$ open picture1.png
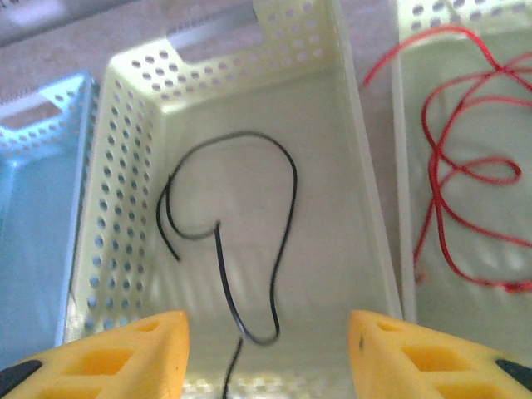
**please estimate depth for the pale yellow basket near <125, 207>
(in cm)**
28.1 cm

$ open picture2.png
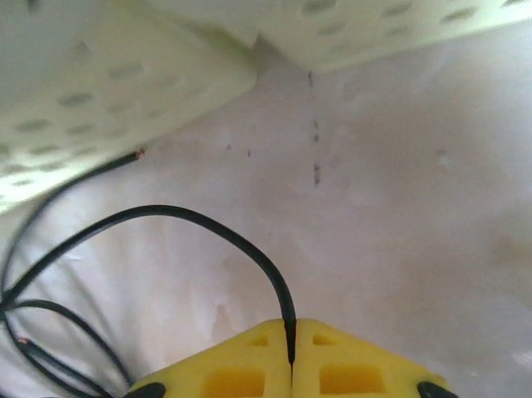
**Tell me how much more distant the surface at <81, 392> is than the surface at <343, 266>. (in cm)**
3.7 cm

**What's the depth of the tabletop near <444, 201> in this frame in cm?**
11.7 cm

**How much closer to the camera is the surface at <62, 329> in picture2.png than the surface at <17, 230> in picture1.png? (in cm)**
20.7 cm

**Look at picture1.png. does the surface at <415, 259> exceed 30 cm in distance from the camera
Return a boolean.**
False

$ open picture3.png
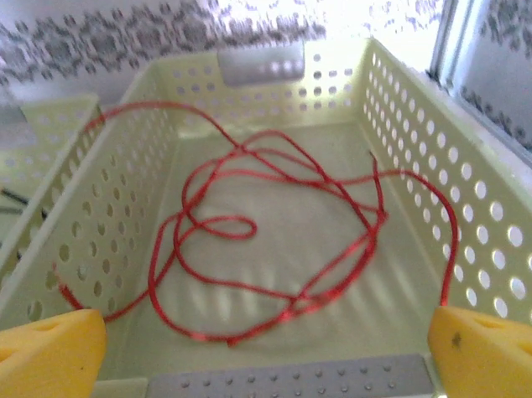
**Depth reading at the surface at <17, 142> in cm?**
26.9 cm

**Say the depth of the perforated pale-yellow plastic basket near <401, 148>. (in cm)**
24.7 cm

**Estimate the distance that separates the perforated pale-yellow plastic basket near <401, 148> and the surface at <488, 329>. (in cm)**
19.0 cm

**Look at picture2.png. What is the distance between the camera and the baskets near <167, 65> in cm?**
8.2 cm

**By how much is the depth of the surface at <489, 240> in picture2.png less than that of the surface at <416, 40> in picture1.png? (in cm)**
16.7 cm

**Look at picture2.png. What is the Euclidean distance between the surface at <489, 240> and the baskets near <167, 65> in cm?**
10.2 cm

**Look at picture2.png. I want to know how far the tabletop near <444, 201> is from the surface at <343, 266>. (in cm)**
3.8 cm

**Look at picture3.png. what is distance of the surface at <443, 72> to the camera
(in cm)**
44.9 cm

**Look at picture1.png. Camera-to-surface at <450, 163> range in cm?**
24.9 cm

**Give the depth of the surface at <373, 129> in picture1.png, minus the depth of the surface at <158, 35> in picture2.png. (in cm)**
21.4 cm

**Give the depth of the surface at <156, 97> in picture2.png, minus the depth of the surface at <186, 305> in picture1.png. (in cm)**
-18.2 cm

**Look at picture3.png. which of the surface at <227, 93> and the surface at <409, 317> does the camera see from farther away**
The surface at <227, 93>

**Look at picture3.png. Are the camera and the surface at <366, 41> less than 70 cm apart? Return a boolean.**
True

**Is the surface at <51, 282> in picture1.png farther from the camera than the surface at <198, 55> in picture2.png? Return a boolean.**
True

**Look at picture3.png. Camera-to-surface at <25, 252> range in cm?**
14.5 cm

